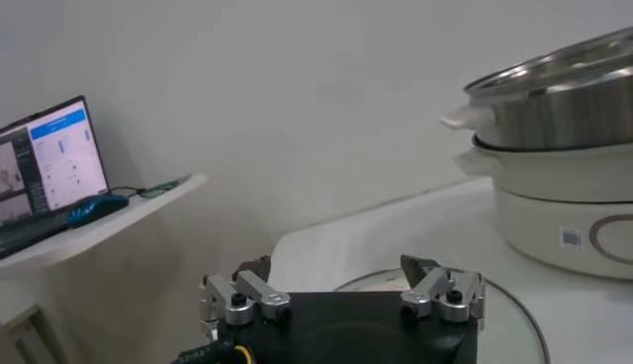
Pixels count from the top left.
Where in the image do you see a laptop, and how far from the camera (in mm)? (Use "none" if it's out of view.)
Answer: 59,159, 762 mm
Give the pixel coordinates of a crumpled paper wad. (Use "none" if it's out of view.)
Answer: none
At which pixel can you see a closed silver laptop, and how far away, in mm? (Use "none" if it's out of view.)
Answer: none
